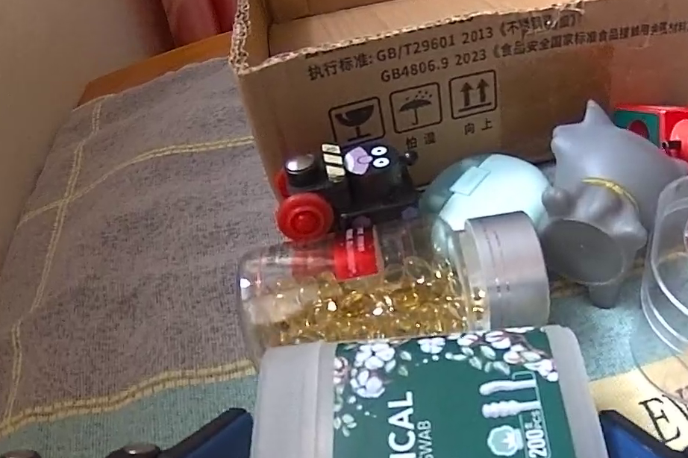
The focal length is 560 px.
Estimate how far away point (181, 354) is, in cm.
19.7
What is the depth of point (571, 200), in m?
0.171
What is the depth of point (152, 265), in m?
0.230
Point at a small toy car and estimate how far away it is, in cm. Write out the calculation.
Position in the image: (339, 188)
Opposite edges: (281, 199), (409, 171)
Apparent size = √((409 − 281)² + (199 − 171)²) = 131 px
True size ≈ 4.5 cm
Distance from the camera = focal length × true size ÷ apparent size = 560 × 4.5 ÷ 131 = 19.2 cm
